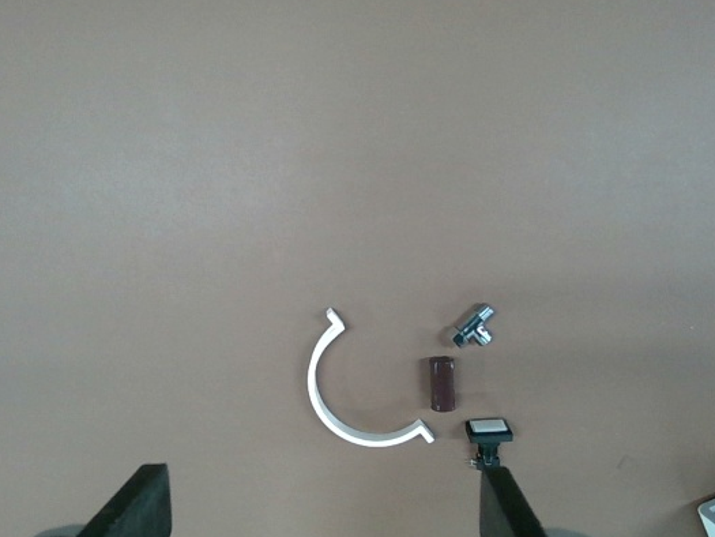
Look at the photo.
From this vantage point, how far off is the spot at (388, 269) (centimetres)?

approximately 62.4 centimetres

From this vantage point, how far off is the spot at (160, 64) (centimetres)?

approximately 60.5 centimetres

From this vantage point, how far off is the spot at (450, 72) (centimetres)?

approximately 60.6 centimetres

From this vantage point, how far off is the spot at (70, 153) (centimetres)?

approximately 61.4 centimetres

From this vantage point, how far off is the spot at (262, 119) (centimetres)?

approximately 61.0 centimetres

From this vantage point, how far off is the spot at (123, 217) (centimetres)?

approximately 62.0 centimetres

